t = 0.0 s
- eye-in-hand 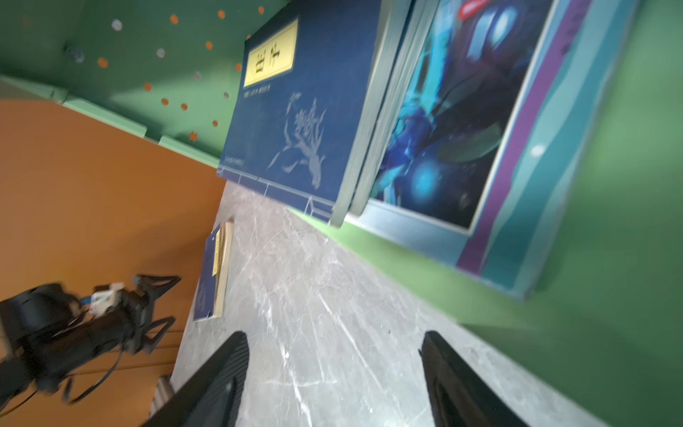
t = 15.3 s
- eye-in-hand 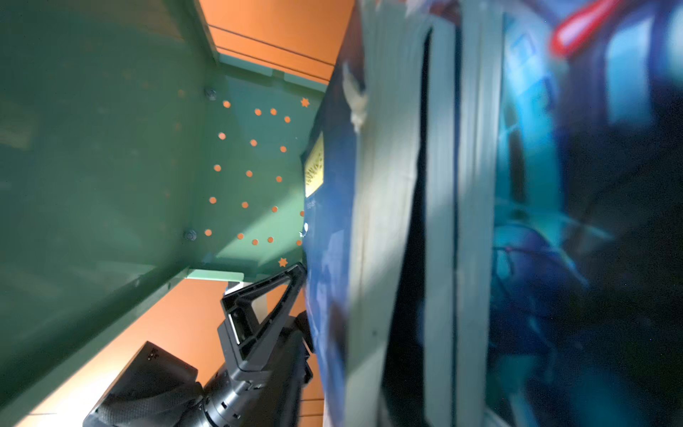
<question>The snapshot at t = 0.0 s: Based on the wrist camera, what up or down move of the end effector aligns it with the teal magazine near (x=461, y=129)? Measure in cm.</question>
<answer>6.9 centimetres up</answer>
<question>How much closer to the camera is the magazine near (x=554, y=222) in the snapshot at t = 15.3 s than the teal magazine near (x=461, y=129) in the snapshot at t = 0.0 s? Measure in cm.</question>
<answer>4.4 centimetres</answer>
